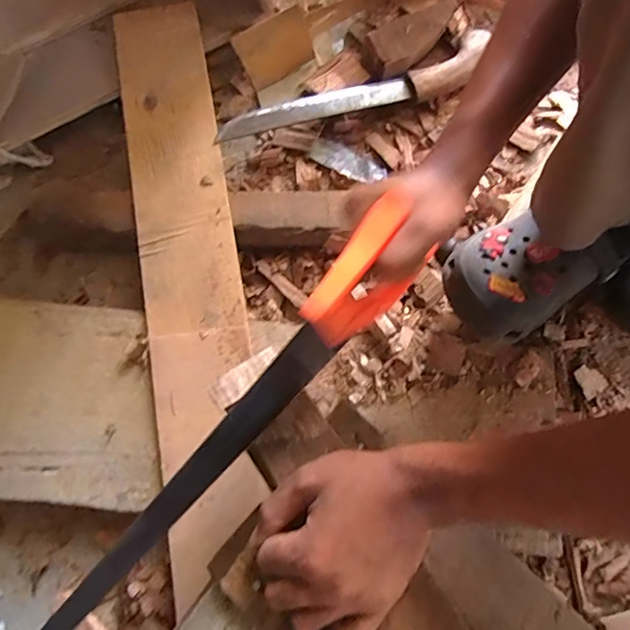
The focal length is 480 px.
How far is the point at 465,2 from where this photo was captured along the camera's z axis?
0.58 m

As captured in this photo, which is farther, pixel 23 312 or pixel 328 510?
pixel 23 312

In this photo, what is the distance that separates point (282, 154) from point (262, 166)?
0.095 feet

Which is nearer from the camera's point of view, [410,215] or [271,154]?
[410,215]

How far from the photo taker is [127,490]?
484mm

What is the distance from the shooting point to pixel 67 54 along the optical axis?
55.7 centimetres

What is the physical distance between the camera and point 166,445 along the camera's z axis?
47.8 centimetres

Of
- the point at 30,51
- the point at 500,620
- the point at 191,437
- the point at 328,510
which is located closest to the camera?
the point at 328,510

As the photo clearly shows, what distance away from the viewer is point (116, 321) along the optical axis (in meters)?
0.51

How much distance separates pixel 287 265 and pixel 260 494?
0.747 feet

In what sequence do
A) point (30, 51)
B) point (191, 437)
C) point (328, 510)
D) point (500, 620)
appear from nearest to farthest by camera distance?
point (328, 510) → point (500, 620) → point (191, 437) → point (30, 51)

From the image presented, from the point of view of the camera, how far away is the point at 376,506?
0.32 meters

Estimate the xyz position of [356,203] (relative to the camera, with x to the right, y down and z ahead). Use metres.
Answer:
(0.031, -0.081, 0.338)

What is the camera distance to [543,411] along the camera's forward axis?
1.539 ft

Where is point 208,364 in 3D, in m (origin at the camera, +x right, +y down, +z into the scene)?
(-0.103, 0.046, 0.491)

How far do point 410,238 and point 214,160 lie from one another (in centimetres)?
29.6

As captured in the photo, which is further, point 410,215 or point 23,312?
point 23,312

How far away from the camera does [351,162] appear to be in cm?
55.7

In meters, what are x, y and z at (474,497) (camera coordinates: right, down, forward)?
(0.094, 0.105, 0.286)

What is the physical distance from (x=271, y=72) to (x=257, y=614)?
1.832ft

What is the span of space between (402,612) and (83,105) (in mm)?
594

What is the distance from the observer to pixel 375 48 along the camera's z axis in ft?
1.78

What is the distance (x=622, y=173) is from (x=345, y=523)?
28.9 centimetres
